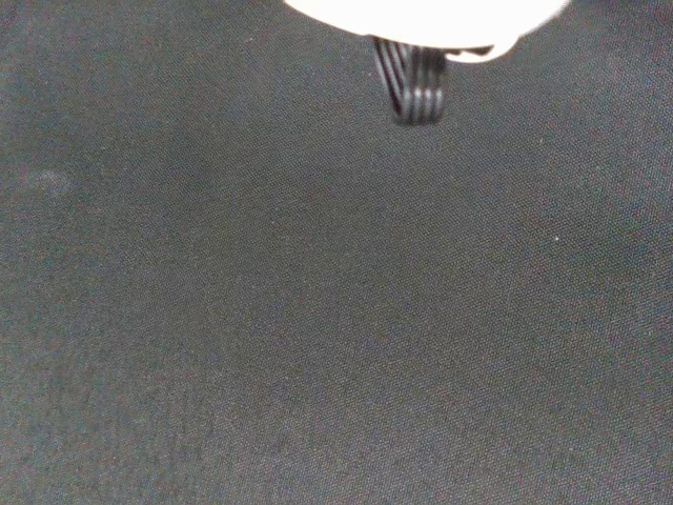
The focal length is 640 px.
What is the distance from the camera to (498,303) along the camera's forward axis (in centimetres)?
18.9

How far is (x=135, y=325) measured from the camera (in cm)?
20.3

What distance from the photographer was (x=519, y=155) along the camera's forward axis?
19.3 cm

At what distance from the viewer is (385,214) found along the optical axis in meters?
0.196

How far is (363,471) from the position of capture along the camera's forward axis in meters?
0.188

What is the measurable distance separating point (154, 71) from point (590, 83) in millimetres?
137

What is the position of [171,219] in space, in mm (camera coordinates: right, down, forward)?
(-53, -11, 205)

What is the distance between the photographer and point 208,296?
20.1 centimetres

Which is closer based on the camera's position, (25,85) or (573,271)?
(573,271)

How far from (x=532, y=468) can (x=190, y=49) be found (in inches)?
6.53

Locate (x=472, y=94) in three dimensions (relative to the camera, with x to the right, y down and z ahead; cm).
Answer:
(4.1, -4.9, 19.7)

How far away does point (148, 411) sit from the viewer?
19.9 centimetres

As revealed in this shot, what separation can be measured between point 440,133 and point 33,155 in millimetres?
133

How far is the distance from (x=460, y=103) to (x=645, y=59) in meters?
0.055

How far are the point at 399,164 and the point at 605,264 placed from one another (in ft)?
0.218

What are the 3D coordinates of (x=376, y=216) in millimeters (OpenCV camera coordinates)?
(12, -11, 197)

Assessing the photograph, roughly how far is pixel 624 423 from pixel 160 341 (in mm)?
138

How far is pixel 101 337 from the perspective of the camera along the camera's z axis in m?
0.204

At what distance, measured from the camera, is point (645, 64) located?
19.1 centimetres
